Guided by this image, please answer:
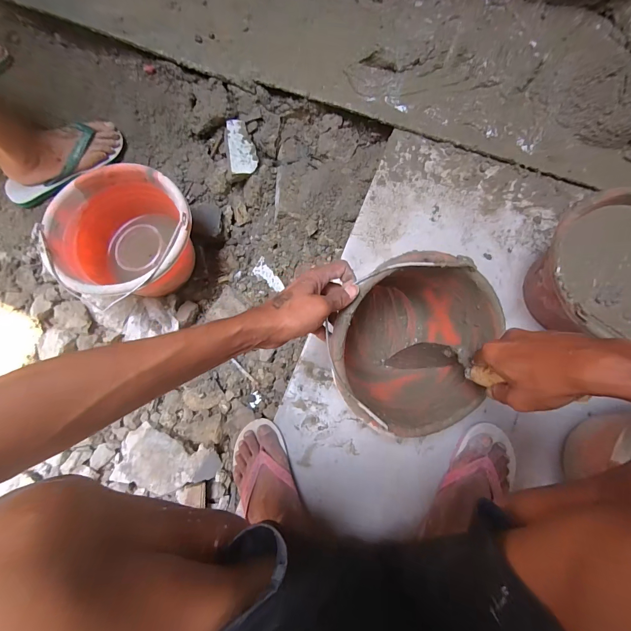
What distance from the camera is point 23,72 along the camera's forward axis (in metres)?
0.75

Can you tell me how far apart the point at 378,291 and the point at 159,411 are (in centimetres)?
50.4

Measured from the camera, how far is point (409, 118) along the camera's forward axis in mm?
650

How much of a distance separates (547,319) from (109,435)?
33.17 inches

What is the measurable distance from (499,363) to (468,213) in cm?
40.8

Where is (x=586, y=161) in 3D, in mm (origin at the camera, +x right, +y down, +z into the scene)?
(520, -294, 608)

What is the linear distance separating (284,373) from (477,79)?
695 millimetres

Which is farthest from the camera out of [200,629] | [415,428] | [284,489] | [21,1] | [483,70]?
[21,1]

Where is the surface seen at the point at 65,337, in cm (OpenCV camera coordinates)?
(-51.0, 4.5, 64.7)

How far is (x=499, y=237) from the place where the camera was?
60.9 cm

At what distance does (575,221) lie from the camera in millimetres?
450

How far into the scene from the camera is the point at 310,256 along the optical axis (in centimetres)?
66.9

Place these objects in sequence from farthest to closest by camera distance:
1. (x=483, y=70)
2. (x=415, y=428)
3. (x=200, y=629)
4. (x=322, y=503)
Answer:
1. (x=483, y=70)
2. (x=322, y=503)
3. (x=415, y=428)
4. (x=200, y=629)

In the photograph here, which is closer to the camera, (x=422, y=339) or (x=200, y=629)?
(x=200, y=629)

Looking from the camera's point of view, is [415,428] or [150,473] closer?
[415,428]

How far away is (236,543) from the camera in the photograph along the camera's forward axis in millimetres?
277

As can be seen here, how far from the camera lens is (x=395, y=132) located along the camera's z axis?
657 millimetres

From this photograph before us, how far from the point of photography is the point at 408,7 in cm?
66.0

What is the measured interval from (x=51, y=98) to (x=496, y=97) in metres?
0.97

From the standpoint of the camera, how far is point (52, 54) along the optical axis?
2.497 ft

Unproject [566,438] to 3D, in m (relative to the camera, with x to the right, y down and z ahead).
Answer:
(0.426, 0.209, 0.539)

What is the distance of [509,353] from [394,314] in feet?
0.88

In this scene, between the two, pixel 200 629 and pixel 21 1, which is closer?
pixel 200 629
